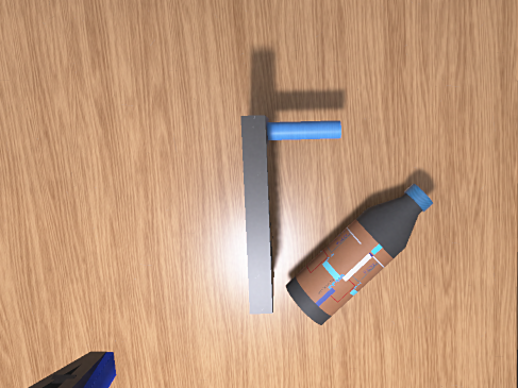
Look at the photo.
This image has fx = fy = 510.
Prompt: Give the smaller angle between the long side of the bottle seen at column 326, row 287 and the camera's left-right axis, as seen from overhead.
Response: 44 degrees

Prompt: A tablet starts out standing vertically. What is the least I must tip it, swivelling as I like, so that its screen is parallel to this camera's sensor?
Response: 82 degrees

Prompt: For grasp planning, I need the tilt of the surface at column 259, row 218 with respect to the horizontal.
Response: 0 degrees

